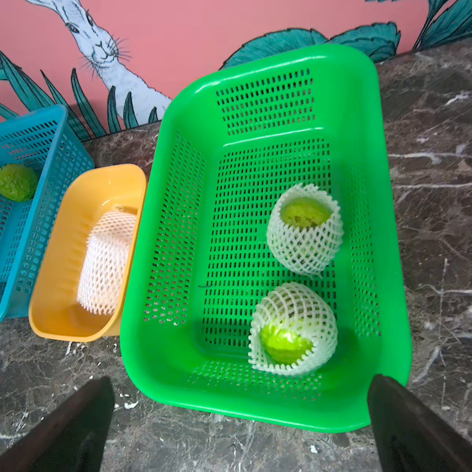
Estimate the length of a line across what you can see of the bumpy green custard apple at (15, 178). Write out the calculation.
Physical span ≈ 6.8 cm
Opposite edges: (9, 199), (21, 164)
Span in the image = √((21 − 9)² + (199 − 164)²) = 37 px
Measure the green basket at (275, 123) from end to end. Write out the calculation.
Physical span ≈ 37.8 cm
Opposite edges: (231, 68), (276, 423)
Span in the image = √((276 − 231)² + (423 − 68)²) = 358 px
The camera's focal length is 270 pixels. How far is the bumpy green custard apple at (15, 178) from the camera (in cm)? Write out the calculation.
Distance = focal length × physical span ÷ span in the image = 270 × 6.8 ÷ 37 = 49.6 cm
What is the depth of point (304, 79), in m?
0.34
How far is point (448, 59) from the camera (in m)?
0.36
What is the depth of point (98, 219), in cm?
47.6
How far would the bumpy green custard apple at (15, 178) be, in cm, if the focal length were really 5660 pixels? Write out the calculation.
Distance = focal length × physical span ÷ span in the image = 5660 × 6.8 ÷ 37 = 1040.2 cm
